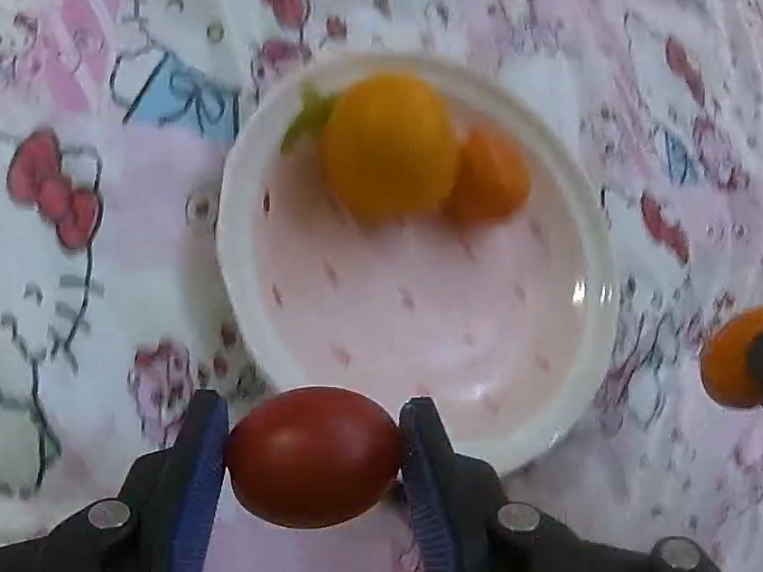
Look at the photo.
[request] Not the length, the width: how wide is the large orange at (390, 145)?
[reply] around 5.7 cm
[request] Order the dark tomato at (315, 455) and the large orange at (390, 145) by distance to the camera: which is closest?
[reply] the dark tomato
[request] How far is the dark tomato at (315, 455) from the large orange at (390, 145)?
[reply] around 13.3 cm
